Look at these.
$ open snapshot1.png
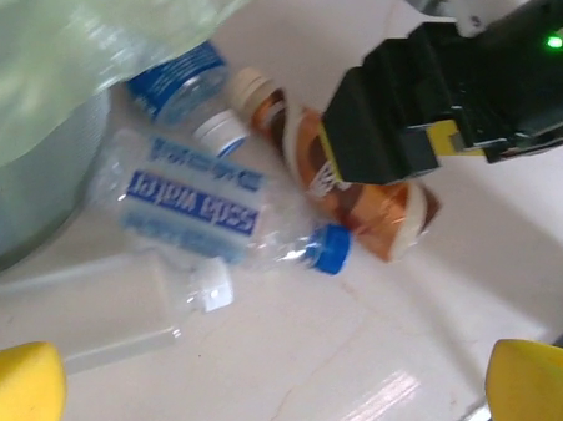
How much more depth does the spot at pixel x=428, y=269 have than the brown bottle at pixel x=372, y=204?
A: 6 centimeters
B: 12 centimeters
A
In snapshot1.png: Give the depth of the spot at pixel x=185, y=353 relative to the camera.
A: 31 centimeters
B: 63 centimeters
A
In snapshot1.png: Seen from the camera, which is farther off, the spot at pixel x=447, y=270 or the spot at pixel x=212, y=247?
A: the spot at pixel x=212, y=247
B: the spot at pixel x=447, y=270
B
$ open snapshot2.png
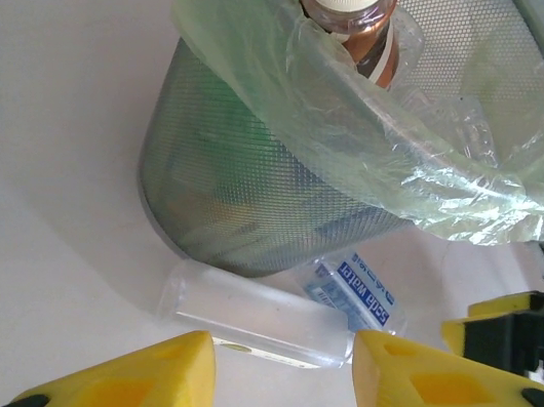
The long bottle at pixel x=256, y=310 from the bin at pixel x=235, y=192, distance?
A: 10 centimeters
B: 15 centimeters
B
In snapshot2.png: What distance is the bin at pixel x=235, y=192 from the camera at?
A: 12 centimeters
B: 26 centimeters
B
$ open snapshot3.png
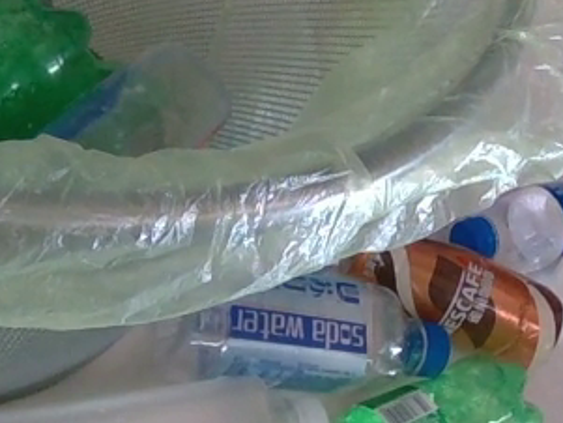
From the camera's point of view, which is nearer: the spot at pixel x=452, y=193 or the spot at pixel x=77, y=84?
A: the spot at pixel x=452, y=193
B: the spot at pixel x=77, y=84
A
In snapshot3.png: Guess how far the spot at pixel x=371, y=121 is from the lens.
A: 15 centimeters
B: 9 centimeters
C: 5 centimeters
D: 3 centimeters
A
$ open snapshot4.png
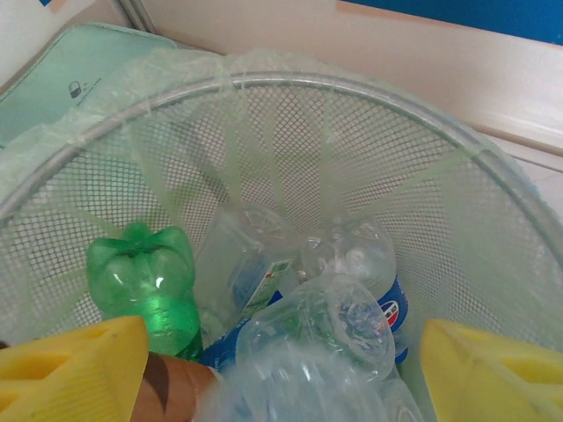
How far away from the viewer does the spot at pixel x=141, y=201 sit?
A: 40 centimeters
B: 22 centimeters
B
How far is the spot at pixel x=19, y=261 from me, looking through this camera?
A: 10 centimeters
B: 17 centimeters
B
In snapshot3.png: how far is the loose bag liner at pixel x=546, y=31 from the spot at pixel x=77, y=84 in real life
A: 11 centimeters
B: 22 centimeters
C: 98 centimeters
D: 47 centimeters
B
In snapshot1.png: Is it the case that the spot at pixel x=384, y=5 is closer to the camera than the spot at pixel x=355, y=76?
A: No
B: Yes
A
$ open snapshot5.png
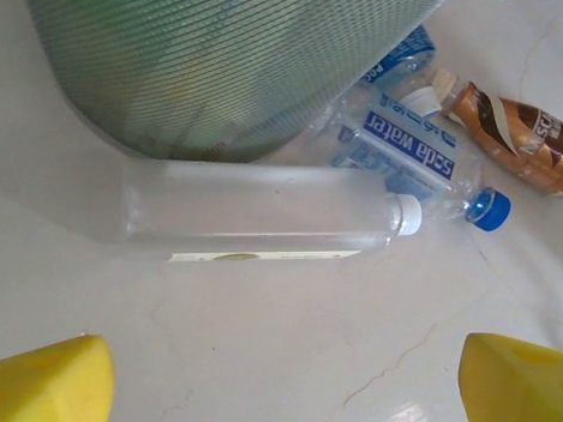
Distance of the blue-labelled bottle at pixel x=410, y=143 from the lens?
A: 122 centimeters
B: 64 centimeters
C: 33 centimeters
C
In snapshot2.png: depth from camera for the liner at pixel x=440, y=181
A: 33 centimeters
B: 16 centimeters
B
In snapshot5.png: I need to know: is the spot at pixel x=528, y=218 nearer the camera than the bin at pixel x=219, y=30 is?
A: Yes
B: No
B
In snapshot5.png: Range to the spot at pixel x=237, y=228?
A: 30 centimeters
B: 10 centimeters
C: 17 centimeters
A
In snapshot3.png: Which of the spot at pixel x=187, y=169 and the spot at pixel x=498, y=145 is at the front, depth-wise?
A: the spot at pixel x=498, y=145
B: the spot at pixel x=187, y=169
B
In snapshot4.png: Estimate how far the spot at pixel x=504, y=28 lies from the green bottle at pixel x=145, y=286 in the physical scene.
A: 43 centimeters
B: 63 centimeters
A
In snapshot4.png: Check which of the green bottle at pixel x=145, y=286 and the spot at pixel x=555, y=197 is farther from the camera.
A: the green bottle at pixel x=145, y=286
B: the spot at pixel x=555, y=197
B
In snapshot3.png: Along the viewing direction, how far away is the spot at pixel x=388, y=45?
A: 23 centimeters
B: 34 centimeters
A
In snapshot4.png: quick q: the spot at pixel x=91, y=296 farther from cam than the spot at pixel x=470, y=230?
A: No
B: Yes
B
